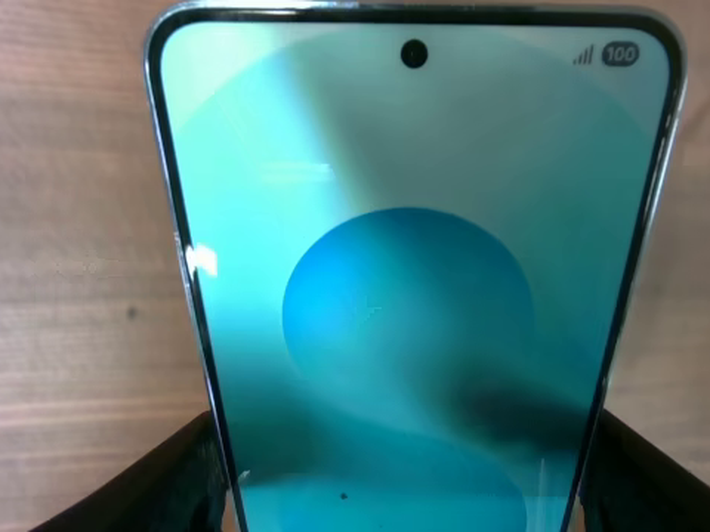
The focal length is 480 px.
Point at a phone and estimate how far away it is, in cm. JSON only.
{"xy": [414, 149], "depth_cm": 7.1}
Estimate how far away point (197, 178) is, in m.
0.07
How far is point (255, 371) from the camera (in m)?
0.09
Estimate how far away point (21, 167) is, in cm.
17.4
